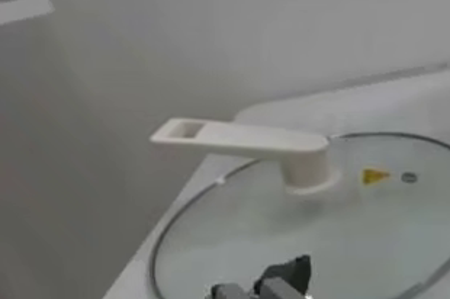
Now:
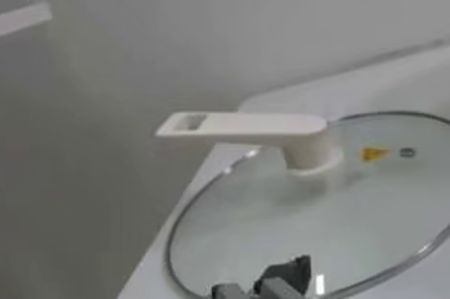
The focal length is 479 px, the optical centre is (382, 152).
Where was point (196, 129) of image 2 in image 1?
[192, 138]
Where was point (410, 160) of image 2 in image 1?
[411, 185]
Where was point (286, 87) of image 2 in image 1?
[287, 100]
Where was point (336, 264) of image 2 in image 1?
[331, 288]
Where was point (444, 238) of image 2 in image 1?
[444, 271]
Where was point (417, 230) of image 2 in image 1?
[415, 260]
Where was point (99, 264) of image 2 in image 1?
[79, 266]
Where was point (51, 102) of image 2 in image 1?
[46, 96]
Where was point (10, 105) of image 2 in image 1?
[4, 96]
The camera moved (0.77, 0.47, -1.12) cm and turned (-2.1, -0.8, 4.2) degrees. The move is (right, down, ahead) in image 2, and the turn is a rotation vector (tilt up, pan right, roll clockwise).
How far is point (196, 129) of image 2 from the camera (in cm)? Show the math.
In image 1: (192, 138)
Lens distortion: small
With the camera's turn undone = (192, 138) rotated by (2.1, 0.8, -4.2) degrees = (198, 134)
Disparity in y = 134 − 129 = 5 px, too small to triangulate
Estimated depth ≈ 39.0 cm
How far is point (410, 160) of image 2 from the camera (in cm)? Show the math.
In image 1: (411, 185)
Lens distortion: small
With the camera's turn undone = (411, 185) rotated by (2.1, 0.8, -4.2) degrees = (419, 165)
Disparity in x = 419 − 410 = 9 px, too small to triangulate
Estimated depth ≈ 43.3 cm
